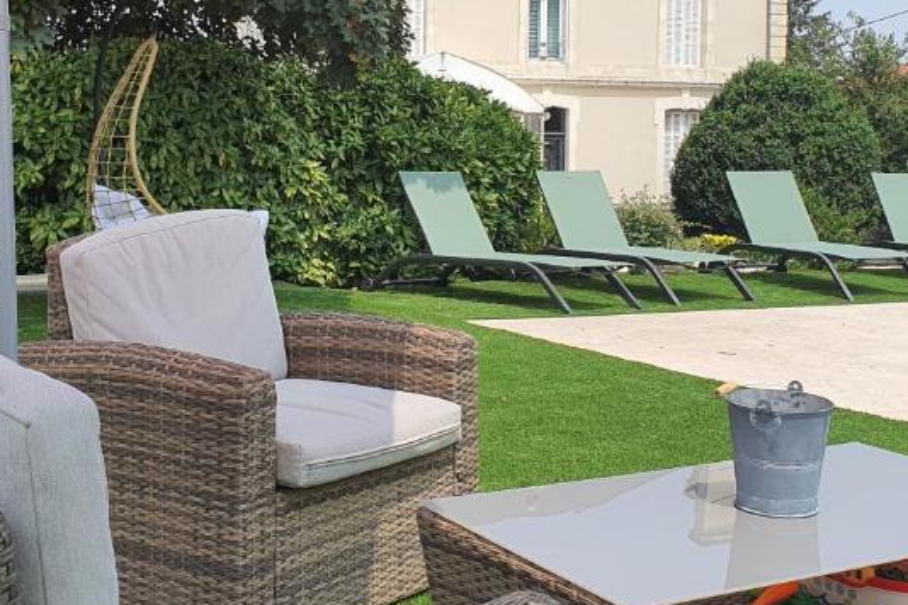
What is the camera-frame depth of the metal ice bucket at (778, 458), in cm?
231.6
